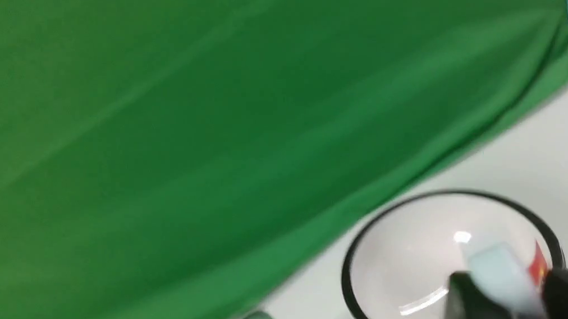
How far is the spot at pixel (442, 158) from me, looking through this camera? 387 millimeters
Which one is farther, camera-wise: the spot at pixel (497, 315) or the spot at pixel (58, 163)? The spot at pixel (58, 163)
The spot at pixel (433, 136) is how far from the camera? 388 millimeters
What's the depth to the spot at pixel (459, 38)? 369 millimeters
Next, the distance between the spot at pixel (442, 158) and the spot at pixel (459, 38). 90 millimeters
